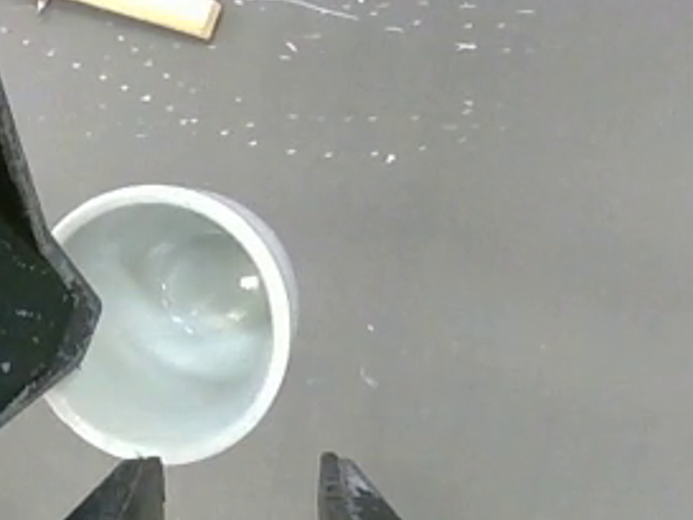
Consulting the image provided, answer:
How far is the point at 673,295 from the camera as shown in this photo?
287 mm

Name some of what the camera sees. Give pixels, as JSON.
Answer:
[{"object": "small round clear cup", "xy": [166, 325]}]

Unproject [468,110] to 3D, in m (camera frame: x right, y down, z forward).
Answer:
(0.037, -0.046, 0.321)

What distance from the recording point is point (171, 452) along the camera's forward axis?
16.1cm

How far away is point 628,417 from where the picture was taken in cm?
28.5

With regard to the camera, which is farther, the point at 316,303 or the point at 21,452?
the point at 21,452

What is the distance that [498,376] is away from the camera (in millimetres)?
302

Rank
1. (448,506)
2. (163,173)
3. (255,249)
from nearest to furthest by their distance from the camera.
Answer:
(255,249) < (448,506) < (163,173)

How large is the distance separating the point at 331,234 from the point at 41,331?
0.635 ft

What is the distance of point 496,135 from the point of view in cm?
31.6

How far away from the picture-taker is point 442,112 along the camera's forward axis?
1.062 feet

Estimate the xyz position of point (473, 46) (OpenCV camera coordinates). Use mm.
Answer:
(39, -66, 324)

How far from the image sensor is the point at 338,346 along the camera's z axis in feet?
1.063

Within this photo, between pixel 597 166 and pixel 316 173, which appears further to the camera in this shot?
pixel 316 173

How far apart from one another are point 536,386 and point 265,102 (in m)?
0.136

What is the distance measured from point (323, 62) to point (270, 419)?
0.122 meters

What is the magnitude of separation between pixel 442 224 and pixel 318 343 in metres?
0.055

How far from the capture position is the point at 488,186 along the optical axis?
31.4 centimetres
